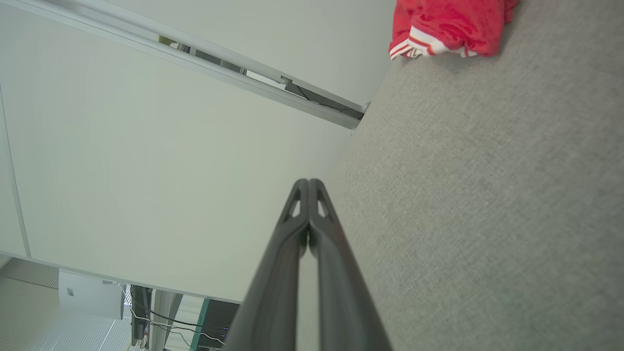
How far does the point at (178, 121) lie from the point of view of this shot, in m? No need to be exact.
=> Approximately 0.72 metres.
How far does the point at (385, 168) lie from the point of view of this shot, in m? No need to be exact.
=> Approximately 0.27 metres.
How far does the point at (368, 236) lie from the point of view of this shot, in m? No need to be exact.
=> Approximately 0.25 metres.
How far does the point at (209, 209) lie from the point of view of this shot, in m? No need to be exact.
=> Approximately 0.89 metres.
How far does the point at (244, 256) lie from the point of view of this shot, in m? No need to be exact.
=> Approximately 1.03 metres.
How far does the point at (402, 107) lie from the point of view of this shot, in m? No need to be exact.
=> Approximately 0.28 metres.
